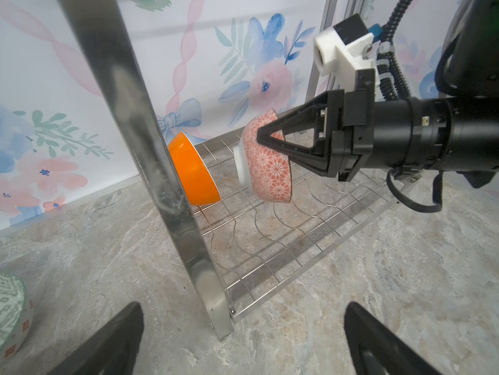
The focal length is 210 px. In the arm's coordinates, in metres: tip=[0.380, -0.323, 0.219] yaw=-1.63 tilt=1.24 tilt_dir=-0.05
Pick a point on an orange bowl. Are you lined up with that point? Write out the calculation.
Orange bowl: pixel (197, 181)
Going straight down, the gripper lands at: (249, 374)
Gap right in the image: about -0.067 m
Gap up in the image: about 0.185 m
Image right, in the arm's axes = (cos(yaw), sin(yaw)) = (cos(-1.63), sin(-1.63)) = (-0.059, -0.998)
Image up, in the arm's axes = (-sin(yaw), cos(yaw)) = (0.998, -0.059)
Move = gap right * image right + gap up * image up = -0.067 * (-0.059, -0.998) + 0.185 * (0.998, -0.059) = (0.189, 0.056) m
Goal = tip + move = (0.380, -0.323) + (0.189, 0.056) = (0.569, -0.267) m
Length of the move = sqrt(0.189^2 + 0.056^2) = 0.197 m
Lined up (within 0.02 m)? 0.197 >= 0.02, so no
